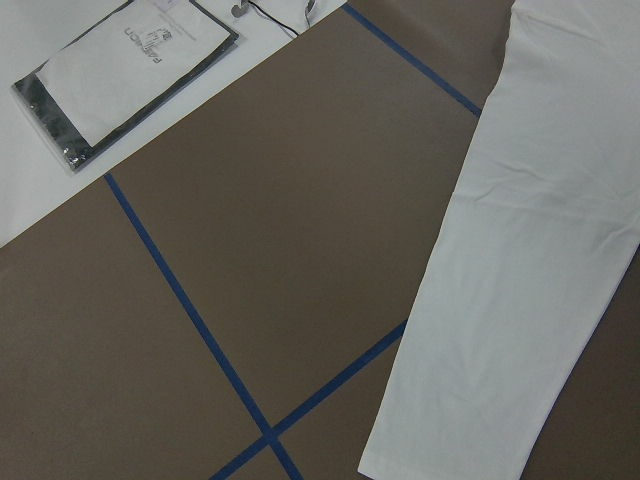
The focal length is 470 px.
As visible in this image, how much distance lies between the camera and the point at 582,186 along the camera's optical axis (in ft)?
1.608

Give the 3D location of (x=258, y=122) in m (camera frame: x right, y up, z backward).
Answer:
(-0.080, 0.155, -0.600)

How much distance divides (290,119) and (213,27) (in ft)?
1.184

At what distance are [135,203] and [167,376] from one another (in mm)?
224

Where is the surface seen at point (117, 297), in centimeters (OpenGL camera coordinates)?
(-23.5, -6.3, -53.8)

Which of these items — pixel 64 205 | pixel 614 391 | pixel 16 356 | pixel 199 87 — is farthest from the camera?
pixel 199 87

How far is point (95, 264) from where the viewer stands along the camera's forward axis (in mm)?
560

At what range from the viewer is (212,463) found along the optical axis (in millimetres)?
449

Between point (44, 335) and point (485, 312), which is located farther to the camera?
point (44, 335)

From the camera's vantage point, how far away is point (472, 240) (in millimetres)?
488

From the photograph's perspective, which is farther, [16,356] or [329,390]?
[16,356]

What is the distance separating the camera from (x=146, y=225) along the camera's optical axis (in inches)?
22.43

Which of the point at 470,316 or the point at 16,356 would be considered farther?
the point at 16,356

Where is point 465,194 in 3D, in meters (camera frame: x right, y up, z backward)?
(0.159, 0.053, -0.510)

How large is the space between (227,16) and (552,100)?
1.911 feet

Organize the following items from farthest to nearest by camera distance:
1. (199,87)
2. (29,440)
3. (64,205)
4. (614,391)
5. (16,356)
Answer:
(199,87)
(64,205)
(16,356)
(29,440)
(614,391)

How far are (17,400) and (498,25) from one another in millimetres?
724

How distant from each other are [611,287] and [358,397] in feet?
0.871

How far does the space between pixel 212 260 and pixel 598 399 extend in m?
0.409

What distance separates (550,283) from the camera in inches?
18.02

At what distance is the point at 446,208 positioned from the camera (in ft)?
1.668

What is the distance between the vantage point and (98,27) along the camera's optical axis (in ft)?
2.913

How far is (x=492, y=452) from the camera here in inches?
16.18
